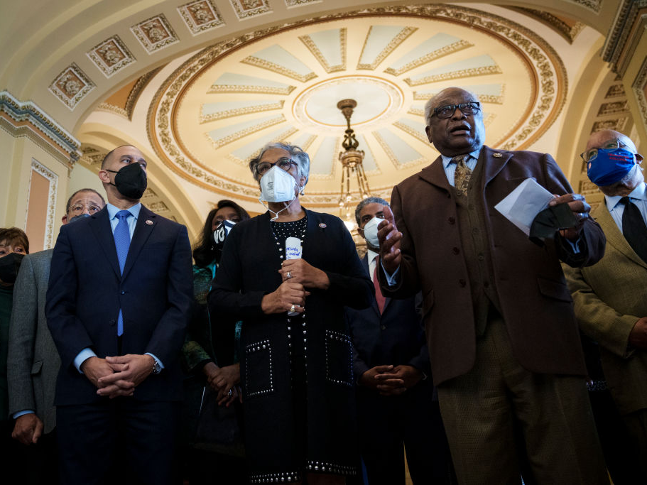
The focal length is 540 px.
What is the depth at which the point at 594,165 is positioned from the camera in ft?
7.65

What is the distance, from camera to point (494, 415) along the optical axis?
1.55 metres

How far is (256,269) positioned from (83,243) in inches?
25.7

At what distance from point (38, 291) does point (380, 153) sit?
8160 mm

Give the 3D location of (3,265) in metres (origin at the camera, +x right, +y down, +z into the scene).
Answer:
(-1.48, 0.11, 2.56)

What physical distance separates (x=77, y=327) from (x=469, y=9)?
611 centimetres

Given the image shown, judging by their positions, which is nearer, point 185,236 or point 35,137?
point 185,236

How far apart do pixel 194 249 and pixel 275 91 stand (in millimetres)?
5574

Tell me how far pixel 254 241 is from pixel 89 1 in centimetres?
444

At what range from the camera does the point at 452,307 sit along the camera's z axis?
1655mm

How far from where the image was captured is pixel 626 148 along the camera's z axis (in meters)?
2.33

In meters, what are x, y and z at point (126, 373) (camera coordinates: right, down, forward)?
(-0.64, 0.43, 1.80)

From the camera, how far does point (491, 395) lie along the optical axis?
158 cm

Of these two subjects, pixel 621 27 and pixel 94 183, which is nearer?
pixel 621 27

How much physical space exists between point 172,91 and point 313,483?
6.81m

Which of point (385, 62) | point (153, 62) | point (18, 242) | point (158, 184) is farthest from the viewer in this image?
point (158, 184)

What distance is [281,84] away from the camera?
794 cm

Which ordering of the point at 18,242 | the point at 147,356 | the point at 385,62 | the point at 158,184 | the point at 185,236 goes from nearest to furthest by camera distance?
the point at 147,356 < the point at 185,236 < the point at 18,242 < the point at 385,62 < the point at 158,184

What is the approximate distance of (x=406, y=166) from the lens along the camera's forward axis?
408 inches

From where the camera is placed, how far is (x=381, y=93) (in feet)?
27.3

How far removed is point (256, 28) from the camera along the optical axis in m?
5.81

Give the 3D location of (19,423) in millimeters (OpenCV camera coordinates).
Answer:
(-1161, 692, 2107)
